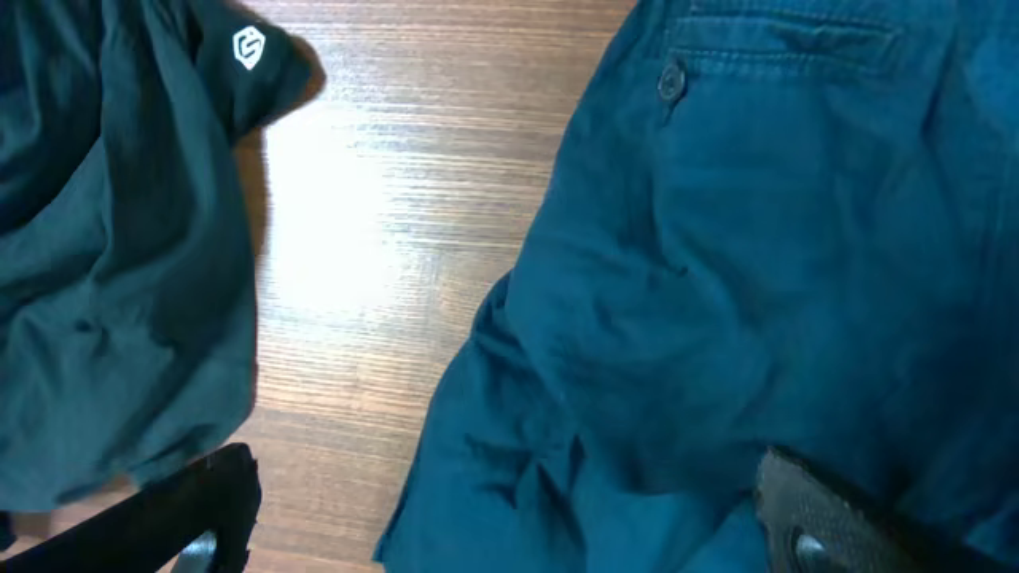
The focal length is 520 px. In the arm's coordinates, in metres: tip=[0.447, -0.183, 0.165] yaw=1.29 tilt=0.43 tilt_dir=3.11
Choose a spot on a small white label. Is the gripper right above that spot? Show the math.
Small white label: at (249, 40)
Going straight down, the gripper lands at: (546, 339)
Gap right in the picture: about -0.148 m
Gap up in the picture: about 0.150 m
Picture right, in the arm's axes = (cos(yaw), sin(yaw)) = (cos(1.29), sin(1.29)) = (0.277, 0.961)
Picture up, in the arm's axes = (-sin(yaw), cos(yaw)) = (-0.961, 0.277)
Move = gap right * picture right + gap up * picture up = -0.148 * (0.277, 0.961) + 0.150 * (-0.961, 0.277) = (-0.185, -0.101) m
Goal = tip + move = (0.447, -0.183) + (-0.185, -0.101) = (0.262, -0.284) m
Distance to move = sqrt((-0.185)^2 + (-0.101)^2) = 0.211 m
Lined up (within 0.02 m)? 0.211 >= 0.02, so no
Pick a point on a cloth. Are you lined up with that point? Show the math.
Cloth: at (132, 93)
Going straight down, the gripper lands at: (546, 339)
Gap right in the picture: about -0.194 m
Gap up in the picture: about 0.118 m
Picture right, in the arm's axes = (cos(yaw), sin(yaw)) = (cos(1.29), sin(1.29)) = (0.277, 0.961)
Picture up, in the arm's axes = (-sin(yaw), cos(yaw)) = (-0.961, 0.277)
Move = gap right * picture right + gap up * picture up = -0.194 * (0.277, 0.961) + 0.118 * (-0.961, 0.277) = (-0.167, -0.154) m
Goal = tip + move = (0.447, -0.183) + (-0.167, -0.154) = (0.280, -0.337) m
Distance to move = sqrt((-0.167)^2 + (-0.154)^2) = 0.227 m
Lined up (within 0.02 m)? 0.227 >= 0.02, so no
